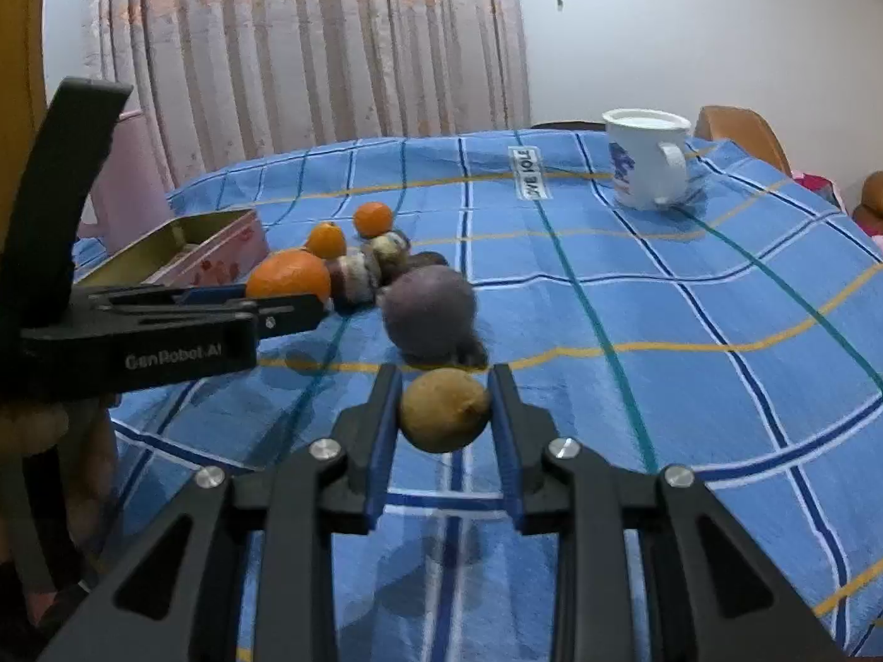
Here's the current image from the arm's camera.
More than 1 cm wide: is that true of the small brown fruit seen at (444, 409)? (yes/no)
yes
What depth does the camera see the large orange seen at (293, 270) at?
18.7 cm
